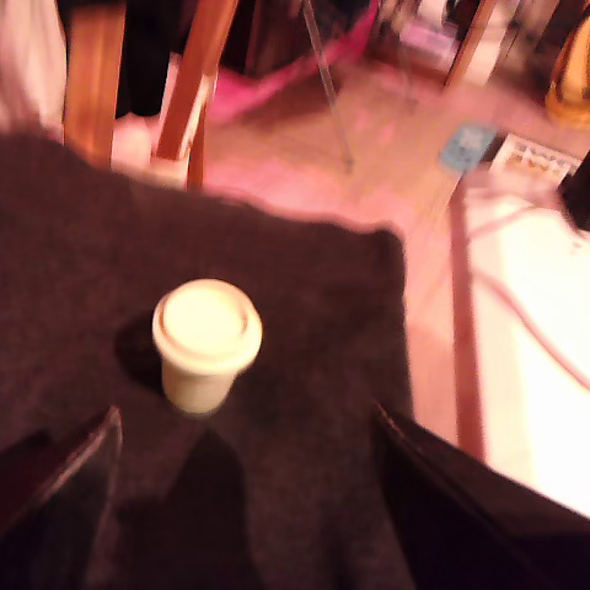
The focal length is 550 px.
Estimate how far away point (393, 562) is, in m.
0.162
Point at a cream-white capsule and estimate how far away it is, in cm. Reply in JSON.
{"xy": [205, 343], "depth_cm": 17.4}
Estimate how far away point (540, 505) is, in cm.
7.2
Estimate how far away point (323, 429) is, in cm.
19.4
